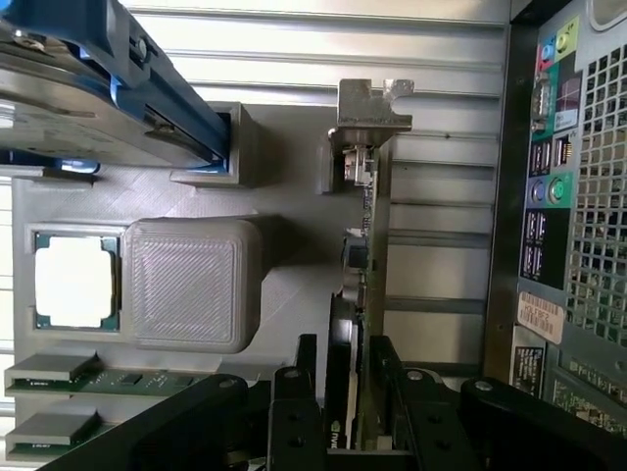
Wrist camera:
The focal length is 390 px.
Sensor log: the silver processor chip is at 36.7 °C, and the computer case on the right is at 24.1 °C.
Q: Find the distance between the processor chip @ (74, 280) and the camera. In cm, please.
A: 20.9 cm.
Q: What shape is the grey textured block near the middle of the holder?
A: Square with rounded corners
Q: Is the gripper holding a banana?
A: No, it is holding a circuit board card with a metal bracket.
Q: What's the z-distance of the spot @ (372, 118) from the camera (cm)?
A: 9.8 cm.
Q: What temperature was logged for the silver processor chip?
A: 36.7 °C
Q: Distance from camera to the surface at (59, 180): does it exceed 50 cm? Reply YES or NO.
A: NO.
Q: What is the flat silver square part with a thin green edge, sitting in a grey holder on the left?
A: Processor
